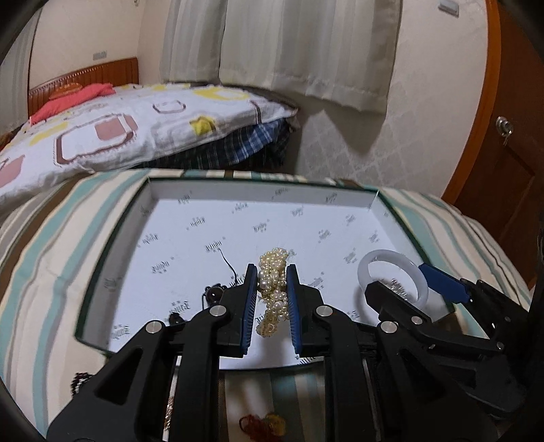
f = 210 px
camera to point (308, 203) distance pls
Give it in centimetres. No need to be exact. Just the number. 29
Guess how far point (195, 344) is from the lens. Give it in centimetres. No need to be exact. Just the number. 6
How much farther off is point (114, 259) than point (313, 354)? Give it in centimetres. No need to be exact. Just the number. 9
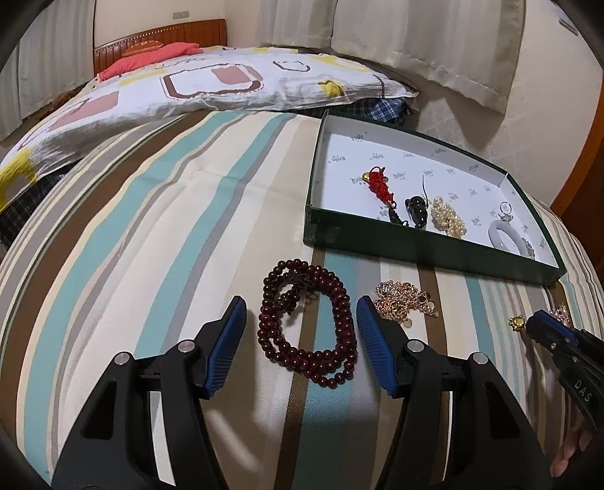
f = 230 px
camera to point (227, 316) distance pls
Give it in centimetres. No need to be exact. Just the number. 10
Guess how far point (286, 417) is from the lens. Give it in centimetres. No need to be exact. Just the number. 9
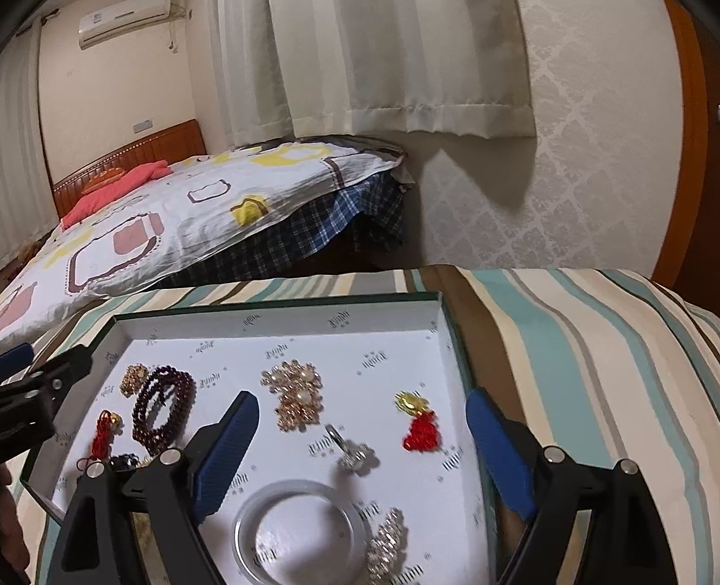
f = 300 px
camera to point (536, 142) distance pls
Give it in centimetres. No need to be exact. Just the number. 51
Guess how far point (373, 60) is from the lens. Give it in centimetres. No need to be exact. Just the number. 59
